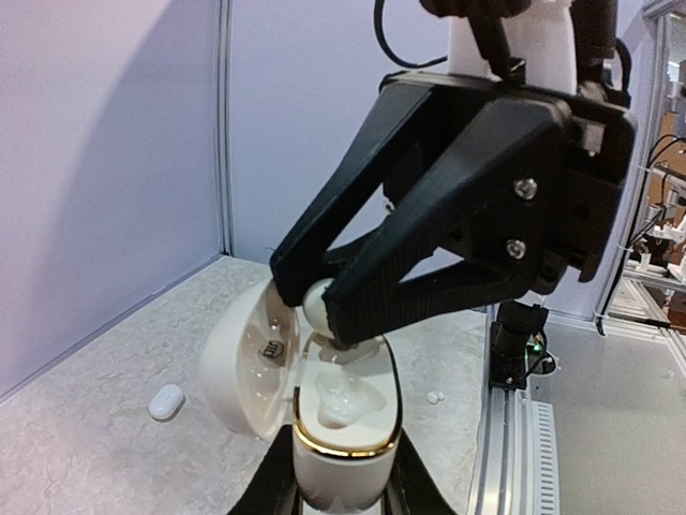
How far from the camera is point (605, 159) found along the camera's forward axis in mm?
89

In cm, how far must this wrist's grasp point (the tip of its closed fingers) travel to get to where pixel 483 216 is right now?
7.8

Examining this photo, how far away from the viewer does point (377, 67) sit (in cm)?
73.2

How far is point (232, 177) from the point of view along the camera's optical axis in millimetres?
975

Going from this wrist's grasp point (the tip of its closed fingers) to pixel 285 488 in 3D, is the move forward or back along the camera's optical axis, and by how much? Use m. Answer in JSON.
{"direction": "back", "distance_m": 0.027}

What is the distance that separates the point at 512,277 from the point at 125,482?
1.636 ft

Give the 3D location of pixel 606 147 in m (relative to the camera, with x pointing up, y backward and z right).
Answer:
(0.032, -0.087, 0.081)

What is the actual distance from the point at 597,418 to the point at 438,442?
0.967ft

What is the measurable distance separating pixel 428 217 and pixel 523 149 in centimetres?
3.0

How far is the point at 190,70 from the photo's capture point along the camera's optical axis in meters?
0.763

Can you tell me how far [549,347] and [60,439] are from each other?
890mm

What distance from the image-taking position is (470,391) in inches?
21.72

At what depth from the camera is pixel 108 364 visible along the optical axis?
54.5 cm

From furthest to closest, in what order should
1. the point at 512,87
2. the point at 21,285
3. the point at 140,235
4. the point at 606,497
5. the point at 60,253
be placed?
the point at 140,235 → the point at 60,253 → the point at 21,285 → the point at 606,497 → the point at 512,87

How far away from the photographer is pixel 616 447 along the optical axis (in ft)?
1.322

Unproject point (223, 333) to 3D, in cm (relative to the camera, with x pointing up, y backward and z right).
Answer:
(-1.7, -7.5, -2.5)

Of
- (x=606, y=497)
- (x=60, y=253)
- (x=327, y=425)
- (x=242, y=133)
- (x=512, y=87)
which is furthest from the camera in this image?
(x=242, y=133)

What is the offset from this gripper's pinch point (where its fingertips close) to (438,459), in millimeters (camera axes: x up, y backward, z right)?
(-227, -335, 134)

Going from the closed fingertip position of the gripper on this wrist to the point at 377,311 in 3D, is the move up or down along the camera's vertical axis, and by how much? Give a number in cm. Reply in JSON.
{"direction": "up", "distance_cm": 3.9}

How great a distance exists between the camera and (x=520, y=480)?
0.383 meters

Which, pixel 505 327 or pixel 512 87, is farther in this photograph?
pixel 505 327

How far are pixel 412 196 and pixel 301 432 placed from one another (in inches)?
2.23

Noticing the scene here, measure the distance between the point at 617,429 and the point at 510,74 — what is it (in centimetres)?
63.1

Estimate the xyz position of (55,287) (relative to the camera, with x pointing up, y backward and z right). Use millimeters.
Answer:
(-64, -537, -530)

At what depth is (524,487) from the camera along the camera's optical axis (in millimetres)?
370

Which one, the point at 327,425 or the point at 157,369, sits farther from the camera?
the point at 157,369

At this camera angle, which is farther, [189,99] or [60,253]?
[189,99]
